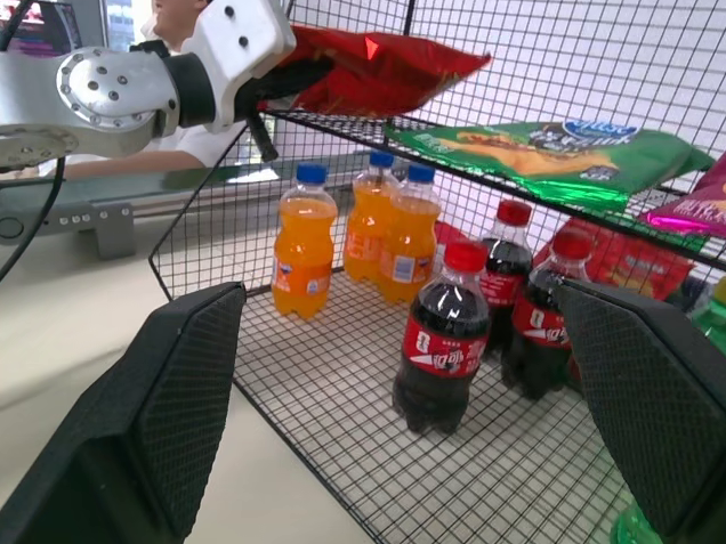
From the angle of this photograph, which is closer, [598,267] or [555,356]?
[555,356]

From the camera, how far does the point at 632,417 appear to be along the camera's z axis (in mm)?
75

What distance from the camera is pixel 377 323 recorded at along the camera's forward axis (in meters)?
0.496

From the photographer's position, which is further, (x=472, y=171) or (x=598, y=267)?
(x=598, y=267)

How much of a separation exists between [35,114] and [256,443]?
25.2cm

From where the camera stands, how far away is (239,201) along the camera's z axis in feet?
2.076

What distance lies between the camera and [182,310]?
0.248ft

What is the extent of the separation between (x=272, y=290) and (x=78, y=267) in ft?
0.763

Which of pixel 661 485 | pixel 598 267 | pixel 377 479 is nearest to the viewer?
pixel 661 485

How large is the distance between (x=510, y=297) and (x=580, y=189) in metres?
0.207

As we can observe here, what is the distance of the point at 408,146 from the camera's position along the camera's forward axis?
0.929ft

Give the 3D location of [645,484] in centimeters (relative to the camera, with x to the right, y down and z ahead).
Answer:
(4.6, 3.4, 7.2)

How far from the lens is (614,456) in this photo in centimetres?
8.0

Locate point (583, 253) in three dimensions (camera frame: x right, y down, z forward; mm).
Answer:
(182, -15, 370)

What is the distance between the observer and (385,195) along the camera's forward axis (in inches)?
20.08

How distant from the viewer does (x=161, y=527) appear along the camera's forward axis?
0.212 ft

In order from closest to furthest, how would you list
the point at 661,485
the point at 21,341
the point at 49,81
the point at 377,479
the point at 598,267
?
1. the point at 661,485
2. the point at 49,81
3. the point at 377,479
4. the point at 21,341
5. the point at 598,267

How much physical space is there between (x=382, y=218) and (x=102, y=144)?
12.23 inches

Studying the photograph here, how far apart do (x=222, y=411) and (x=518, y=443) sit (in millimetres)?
354

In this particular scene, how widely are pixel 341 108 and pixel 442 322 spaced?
0.189 m

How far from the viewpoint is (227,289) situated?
0.090 meters

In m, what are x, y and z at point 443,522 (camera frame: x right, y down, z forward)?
(0.054, 0.169, 0.301)

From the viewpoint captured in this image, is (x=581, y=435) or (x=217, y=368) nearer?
(x=217, y=368)
